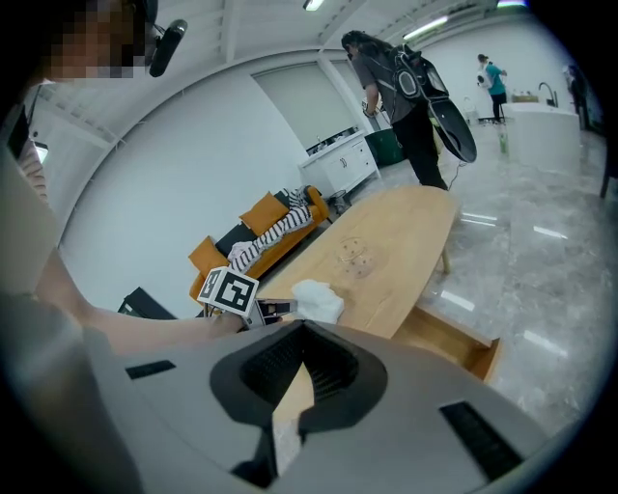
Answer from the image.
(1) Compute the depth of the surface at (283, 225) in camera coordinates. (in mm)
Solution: Depth: 1515 mm.
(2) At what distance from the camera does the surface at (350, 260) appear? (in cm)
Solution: 34.7 cm or so.
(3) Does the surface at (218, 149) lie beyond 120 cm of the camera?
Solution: yes
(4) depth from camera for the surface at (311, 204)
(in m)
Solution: It's 1.552 m away.
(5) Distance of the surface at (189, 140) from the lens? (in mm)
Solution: The surface at (189, 140) sits about 1273 mm away.
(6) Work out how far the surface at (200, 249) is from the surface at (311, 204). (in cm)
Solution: Looks like 144.3 cm.
